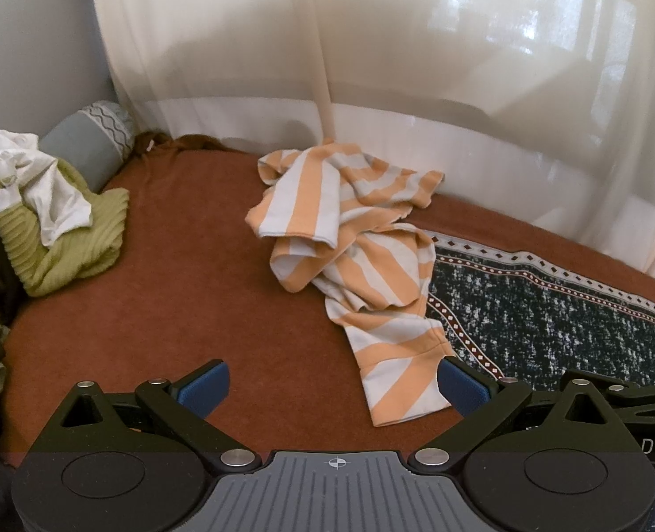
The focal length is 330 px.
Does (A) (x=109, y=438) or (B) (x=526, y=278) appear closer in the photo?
(A) (x=109, y=438)

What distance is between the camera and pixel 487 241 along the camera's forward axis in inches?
16.16

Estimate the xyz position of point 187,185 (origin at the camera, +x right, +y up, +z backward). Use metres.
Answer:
(-0.229, 0.134, -0.499)

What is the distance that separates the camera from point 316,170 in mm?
387

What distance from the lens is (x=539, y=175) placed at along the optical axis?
15.87 inches

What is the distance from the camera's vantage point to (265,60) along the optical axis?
1.453 ft

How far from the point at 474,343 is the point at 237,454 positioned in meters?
0.294

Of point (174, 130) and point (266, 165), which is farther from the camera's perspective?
point (174, 130)

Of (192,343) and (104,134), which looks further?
(104,134)

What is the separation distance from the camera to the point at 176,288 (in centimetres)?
34.8

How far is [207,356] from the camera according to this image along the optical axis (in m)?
0.291

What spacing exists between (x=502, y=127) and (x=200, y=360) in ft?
1.548

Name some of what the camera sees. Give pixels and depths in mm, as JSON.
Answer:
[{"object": "brown bed cover", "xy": [167, 300], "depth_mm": 335}]

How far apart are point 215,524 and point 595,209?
1.880 feet

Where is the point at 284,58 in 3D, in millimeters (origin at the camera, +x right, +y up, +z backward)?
(-67, 319, -431)

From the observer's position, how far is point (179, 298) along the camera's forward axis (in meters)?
0.337

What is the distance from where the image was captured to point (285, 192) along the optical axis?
1.125 ft

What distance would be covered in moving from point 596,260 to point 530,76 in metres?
0.297
